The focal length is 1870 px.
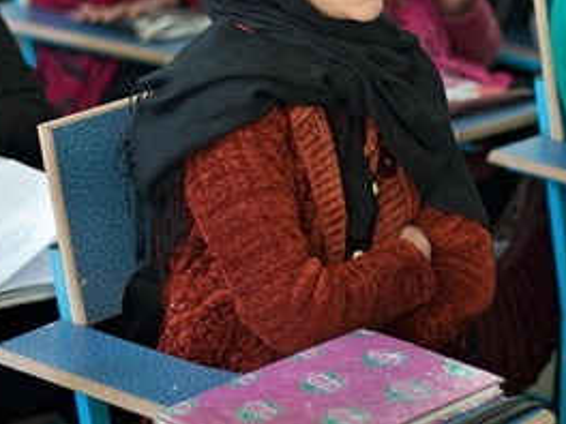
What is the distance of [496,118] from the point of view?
310cm

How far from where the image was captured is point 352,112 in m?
2.19

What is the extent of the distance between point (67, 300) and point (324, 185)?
1.06 feet

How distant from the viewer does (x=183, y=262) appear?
2.13 metres

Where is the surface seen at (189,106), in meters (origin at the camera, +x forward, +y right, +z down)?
(2.11, -0.11, -0.12)

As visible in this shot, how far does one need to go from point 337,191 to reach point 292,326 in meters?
0.19

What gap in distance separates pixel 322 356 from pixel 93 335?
0.31m

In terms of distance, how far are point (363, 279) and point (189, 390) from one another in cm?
28

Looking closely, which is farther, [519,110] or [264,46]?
[519,110]

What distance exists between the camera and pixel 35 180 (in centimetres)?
240

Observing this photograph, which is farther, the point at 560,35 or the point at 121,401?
the point at 560,35

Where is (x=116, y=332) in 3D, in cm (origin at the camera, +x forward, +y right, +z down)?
(228, -20, 15)

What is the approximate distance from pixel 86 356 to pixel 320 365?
0.28 m

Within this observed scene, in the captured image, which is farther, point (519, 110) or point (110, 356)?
point (519, 110)

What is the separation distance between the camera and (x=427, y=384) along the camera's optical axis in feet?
5.99

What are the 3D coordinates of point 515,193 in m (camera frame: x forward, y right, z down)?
(3.74, 0.46, -0.04)

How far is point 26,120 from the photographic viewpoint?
8.80 ft

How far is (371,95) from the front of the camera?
2.19m

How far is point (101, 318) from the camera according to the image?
7.21 ft

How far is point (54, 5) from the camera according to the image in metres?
3.71

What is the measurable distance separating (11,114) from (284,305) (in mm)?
788
